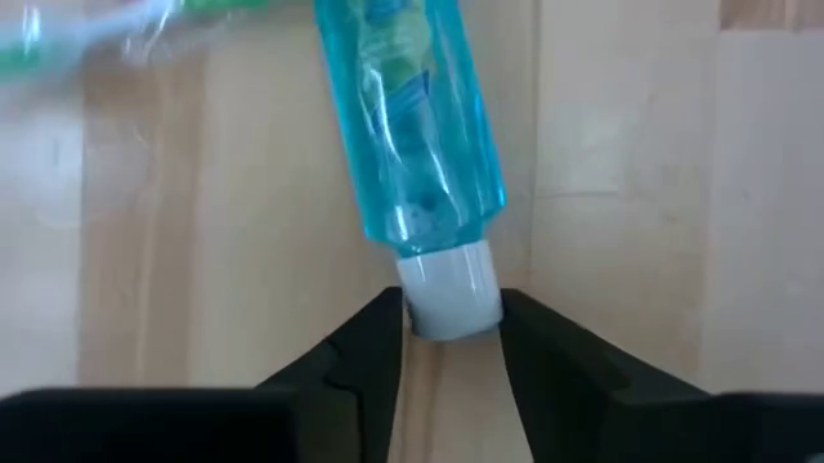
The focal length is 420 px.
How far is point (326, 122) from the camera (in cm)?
11.7
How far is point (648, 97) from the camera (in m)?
0.105
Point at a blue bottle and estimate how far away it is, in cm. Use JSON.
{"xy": [425, 167], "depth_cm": 9.1}
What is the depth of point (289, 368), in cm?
6.4
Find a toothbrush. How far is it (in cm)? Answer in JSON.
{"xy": [39, 52], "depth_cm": 12.8}
